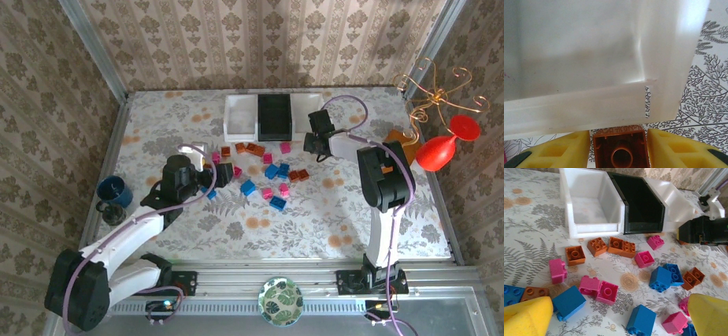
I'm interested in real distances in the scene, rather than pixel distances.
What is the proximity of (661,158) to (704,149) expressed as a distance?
0.020 metres

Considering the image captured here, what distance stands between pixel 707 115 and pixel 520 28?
16.8 cm

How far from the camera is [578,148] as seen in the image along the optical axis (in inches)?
2.70

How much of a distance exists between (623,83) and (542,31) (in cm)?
8.3

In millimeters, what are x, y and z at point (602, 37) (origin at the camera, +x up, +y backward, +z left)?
(38, -112, 12)

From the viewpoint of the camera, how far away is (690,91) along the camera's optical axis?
0.340 ft

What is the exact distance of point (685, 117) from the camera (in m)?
0.102

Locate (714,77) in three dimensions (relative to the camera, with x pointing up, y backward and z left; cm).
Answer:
(0.5, -10.3, -7.4)

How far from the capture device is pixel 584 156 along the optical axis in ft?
0.258

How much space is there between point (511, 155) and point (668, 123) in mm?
127

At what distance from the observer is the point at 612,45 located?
11.0 centimetres

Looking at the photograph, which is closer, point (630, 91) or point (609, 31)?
point (630, 91)

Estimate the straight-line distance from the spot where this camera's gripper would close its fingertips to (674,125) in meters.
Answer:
0.042

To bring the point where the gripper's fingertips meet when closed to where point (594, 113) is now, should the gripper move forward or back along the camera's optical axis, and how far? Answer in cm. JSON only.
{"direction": "back", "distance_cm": 2.4}

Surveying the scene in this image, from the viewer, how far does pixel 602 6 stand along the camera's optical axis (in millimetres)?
115

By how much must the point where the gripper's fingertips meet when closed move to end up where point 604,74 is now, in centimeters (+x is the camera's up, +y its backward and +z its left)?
(4.3, -1.5, 1.1)

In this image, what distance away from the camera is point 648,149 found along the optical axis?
0.293 ft

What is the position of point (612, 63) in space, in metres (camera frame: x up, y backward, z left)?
(0.016, -0.109, 0.003)

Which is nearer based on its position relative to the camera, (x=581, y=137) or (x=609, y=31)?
(x=581, y=137)

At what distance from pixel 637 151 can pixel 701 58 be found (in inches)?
3.33

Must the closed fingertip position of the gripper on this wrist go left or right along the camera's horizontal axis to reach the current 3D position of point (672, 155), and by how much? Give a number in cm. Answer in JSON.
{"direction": "right", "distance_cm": 2.3}

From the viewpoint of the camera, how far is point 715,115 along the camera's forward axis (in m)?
0.100

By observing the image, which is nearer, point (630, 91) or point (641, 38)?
point (630, 91)

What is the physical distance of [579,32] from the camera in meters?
0.114
